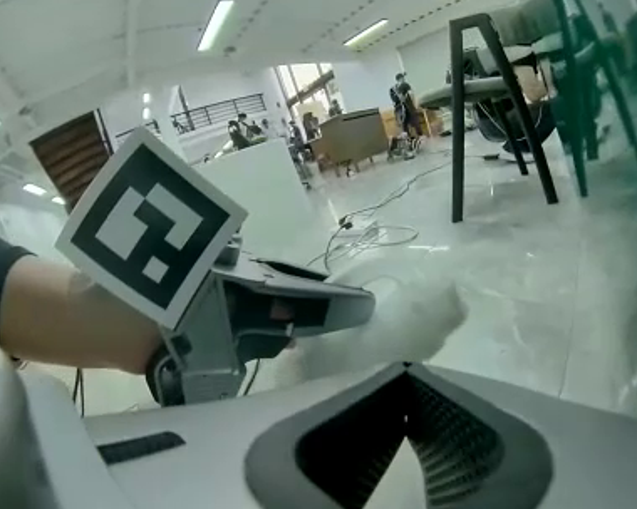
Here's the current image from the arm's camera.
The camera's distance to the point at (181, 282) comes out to 4.4 inches.
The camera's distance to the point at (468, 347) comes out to 13.8 inches.
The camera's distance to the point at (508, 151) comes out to 43.4 inches.
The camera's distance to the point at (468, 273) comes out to 20.0 inches.
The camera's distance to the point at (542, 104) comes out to 31.7 inches.
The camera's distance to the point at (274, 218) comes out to 65.8 inches.
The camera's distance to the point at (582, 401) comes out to 6.9 inches.
